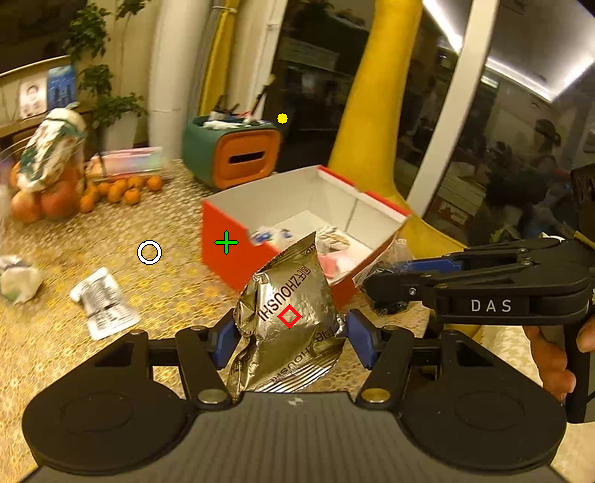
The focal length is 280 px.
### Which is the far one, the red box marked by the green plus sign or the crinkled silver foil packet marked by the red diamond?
the red box

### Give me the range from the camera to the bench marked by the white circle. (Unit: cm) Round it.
I'd say 40 cm.

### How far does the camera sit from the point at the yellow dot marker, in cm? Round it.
Estimated at 188 cm.

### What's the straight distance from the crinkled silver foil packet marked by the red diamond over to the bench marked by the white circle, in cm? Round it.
Straight line: 36 cm.

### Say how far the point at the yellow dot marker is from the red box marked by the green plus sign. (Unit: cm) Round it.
Estimated: 179 cm.

